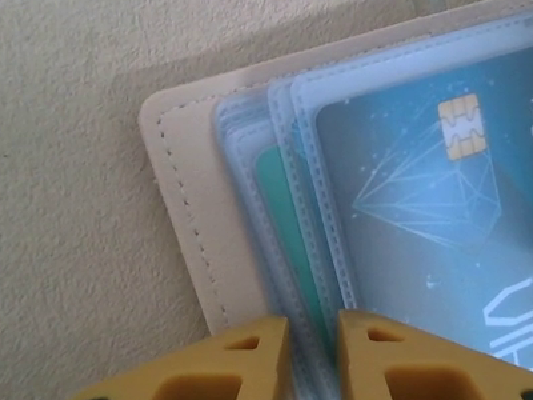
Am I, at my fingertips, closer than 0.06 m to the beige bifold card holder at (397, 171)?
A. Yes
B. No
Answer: A.
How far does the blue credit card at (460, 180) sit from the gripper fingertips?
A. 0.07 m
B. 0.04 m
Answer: B.
